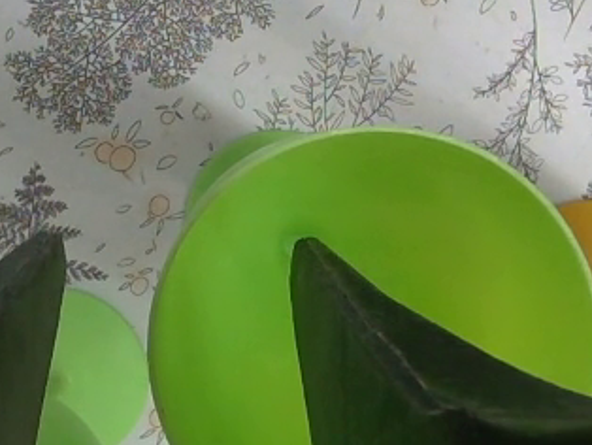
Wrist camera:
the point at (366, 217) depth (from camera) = 14.4 centimetres
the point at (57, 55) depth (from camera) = 28.0 centimetres
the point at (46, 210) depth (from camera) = 28.8 centimetres
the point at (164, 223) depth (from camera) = 29.5 centimetres
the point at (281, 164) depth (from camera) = 13.3 centimetres
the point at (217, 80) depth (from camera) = 29.0 centimetres
